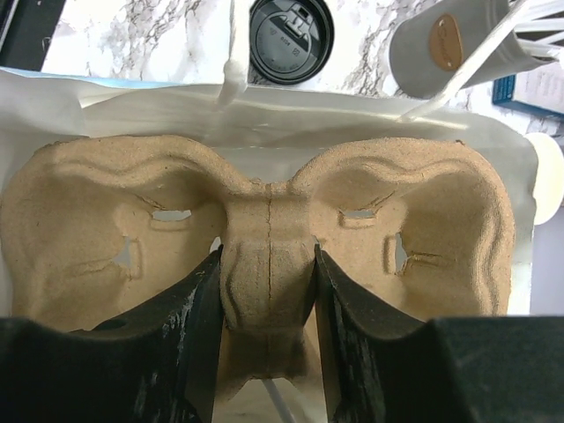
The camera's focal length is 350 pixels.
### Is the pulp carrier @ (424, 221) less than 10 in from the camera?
yes

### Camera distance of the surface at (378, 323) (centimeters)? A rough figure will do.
7 cm

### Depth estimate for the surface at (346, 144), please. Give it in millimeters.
125 mm

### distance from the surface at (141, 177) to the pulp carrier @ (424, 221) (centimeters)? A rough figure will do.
13 cm

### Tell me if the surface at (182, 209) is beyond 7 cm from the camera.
yes

